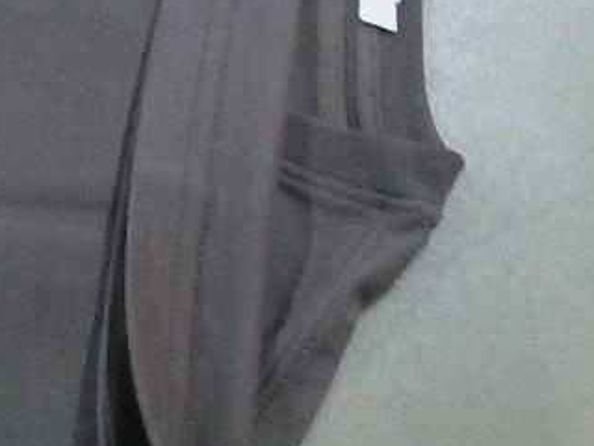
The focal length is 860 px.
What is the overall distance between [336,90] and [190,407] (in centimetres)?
10.5

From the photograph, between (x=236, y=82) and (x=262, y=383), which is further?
(x=236, y=82)

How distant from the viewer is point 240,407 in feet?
0.642

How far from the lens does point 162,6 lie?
25.3 cm

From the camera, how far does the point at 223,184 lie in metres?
0.226

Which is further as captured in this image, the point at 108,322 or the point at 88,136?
the point at 88,136

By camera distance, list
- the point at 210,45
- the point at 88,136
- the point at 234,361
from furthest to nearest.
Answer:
the point at 210,45, the point at 88,136, the point at 234,361

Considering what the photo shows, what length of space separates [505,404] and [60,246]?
11.8cm

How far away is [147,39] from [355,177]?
72 mm

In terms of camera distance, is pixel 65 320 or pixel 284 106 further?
pixel 284 106

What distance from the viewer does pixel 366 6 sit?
0.875ft

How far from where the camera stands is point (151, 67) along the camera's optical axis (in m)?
0.241

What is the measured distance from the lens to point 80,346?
0.662 ft

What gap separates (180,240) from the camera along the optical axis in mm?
215

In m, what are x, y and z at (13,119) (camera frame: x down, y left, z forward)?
(-0.028, 0.076, 0.226)

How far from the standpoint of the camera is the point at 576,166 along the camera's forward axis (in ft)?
0.844

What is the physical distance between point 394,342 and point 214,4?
113 mm

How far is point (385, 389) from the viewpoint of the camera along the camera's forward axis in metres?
0.214

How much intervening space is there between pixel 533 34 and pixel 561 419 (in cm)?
12.1

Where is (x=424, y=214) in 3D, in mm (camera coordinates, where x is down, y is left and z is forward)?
(-2, -34, 237)

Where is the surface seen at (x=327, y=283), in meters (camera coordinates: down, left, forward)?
(0.016, -0.008, 0.222)

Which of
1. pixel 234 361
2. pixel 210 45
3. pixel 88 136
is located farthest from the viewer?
pixel 210 45
